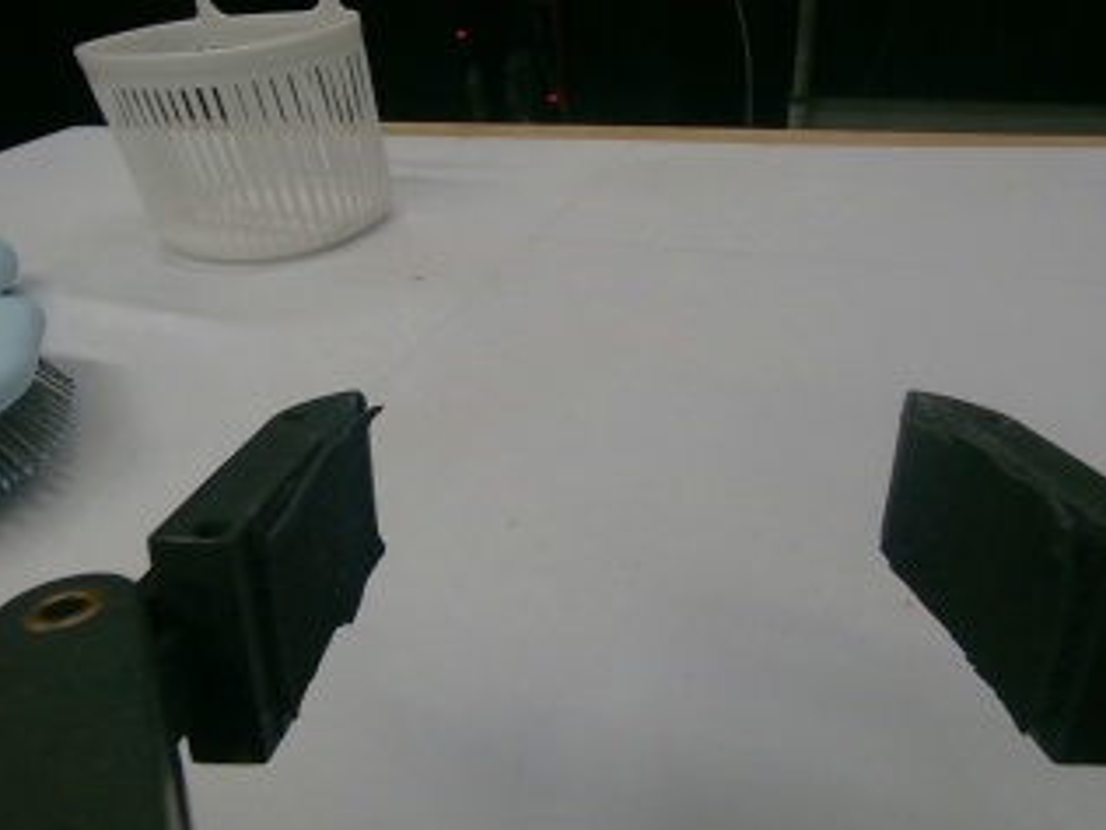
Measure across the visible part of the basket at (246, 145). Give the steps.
Actual span ≈ 11.7 cm
Edges: (123, 154), (377, 103)
Apparent span = sqrt((377 - 123)^2 + (154 - 103)^2) = 259 px
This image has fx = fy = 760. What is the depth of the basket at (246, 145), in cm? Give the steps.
Depth = focal length * actual span / apparent span = 760 * 11.7 / 259 = 34.3 cm
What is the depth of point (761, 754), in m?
0.14
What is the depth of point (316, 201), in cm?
35.2
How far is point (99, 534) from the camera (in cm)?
21.3
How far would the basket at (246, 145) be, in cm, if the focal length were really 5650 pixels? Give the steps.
Depth = focal length * actual span / apparent span = 5650 * 11.7 / 259 = 255.2 cm
